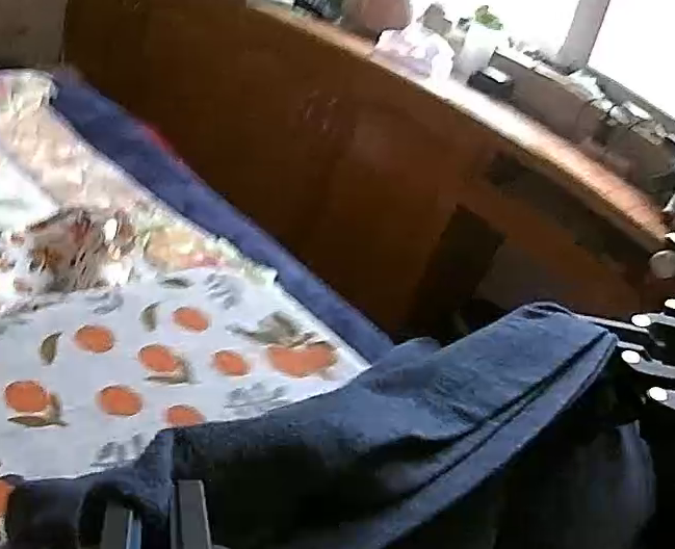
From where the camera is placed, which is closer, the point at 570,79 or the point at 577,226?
the point at 577,226

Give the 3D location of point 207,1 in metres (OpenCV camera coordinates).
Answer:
(-0.312, -0.749, 1.631)

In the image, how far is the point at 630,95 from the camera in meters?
1.56

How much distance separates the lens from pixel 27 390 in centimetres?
26.9

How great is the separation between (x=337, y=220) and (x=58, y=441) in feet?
4.39

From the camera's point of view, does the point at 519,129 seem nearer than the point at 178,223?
No

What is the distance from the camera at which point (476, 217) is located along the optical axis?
4.904 feet

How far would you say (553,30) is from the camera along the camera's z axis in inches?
64.52

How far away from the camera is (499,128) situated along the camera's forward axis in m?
1.32

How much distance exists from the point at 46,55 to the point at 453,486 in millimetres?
2215

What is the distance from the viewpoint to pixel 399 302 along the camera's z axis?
1532 mm

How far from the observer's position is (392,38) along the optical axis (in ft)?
4.88

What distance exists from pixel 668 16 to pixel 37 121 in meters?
1.55

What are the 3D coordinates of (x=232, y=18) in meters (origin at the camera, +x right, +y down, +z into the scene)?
(-0.241, -0.677, 1.598)

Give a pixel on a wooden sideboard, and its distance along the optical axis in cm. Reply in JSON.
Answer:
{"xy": [331, 136], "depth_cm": 152.6}

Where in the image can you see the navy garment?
[393, 469]

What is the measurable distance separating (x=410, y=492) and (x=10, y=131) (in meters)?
1.13

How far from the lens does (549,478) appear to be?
0.771 feet

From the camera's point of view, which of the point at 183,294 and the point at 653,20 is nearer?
the point at 183,294
